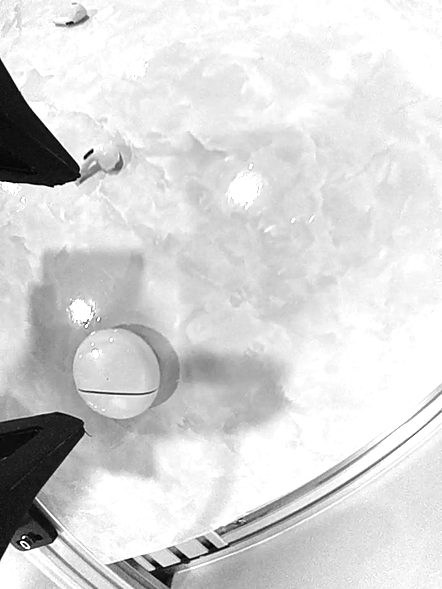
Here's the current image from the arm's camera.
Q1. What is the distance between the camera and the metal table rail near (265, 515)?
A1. Somewhere near 173 mm.

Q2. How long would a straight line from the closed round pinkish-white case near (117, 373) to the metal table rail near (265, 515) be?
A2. About 137 mm apart.

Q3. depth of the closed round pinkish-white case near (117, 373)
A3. The closed round pinkish-white case near (117, 373) sits about 155 mm away.

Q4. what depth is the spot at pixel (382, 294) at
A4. The depth is 159 mm.

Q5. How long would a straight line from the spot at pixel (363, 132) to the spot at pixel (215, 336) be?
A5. Just about 146 mm.

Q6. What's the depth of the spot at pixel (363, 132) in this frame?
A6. Around 155 mm.

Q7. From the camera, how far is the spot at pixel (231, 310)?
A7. The camera is 165 mm from the spot at pixel (231, 310).

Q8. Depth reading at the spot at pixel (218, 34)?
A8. 157 mm.

